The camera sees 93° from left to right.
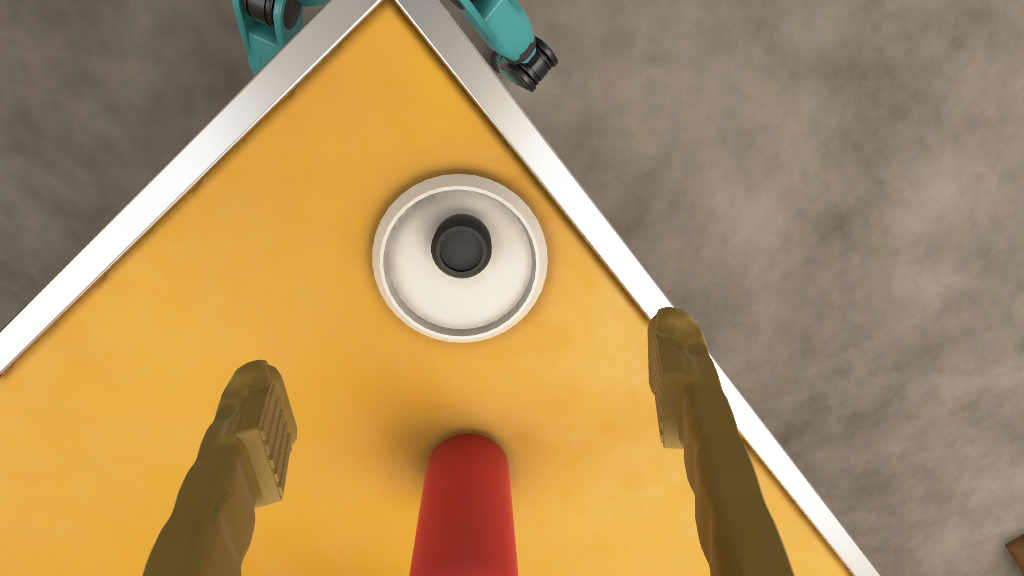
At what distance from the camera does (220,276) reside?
0.994 ft

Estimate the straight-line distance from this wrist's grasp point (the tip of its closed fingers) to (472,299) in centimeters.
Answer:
13.7

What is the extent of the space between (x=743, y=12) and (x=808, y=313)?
69.3cm

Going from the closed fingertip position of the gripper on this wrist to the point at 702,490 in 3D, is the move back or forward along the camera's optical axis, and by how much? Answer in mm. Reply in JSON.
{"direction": "back", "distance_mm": 74}

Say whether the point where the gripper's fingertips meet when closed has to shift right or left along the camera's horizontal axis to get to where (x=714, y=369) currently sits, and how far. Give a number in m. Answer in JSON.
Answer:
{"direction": "right", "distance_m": 0.071}

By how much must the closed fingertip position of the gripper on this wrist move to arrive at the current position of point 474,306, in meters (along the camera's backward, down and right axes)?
(-0.136, -0.019, -0.009)

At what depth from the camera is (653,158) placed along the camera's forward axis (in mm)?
1038

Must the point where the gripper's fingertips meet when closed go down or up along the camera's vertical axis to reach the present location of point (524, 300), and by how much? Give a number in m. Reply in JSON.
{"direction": "up", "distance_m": 0.022}

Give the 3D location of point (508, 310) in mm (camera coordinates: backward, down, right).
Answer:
(-313, 14, -2)

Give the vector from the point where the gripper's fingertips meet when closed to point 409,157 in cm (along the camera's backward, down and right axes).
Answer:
(-11.4, -10.7, -4.6)

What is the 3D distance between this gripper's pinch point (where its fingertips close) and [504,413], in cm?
18.3

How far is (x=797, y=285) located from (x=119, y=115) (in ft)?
4.884

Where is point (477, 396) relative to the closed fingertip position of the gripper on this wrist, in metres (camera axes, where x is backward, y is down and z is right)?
(-0.167, 0.046, -0.009)

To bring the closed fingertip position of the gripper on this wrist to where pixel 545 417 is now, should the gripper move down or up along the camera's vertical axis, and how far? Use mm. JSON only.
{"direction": "down", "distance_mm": 63}

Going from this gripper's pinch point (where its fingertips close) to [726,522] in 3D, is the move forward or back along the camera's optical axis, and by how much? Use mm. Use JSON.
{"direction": "back", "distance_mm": 87}

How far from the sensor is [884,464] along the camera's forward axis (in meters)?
1.338

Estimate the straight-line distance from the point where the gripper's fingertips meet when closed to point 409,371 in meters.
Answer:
0.170

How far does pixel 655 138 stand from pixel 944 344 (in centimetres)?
93.4

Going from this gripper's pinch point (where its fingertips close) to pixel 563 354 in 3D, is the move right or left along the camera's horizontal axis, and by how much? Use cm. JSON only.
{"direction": "right", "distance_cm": 5.0}

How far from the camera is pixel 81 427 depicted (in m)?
0.329
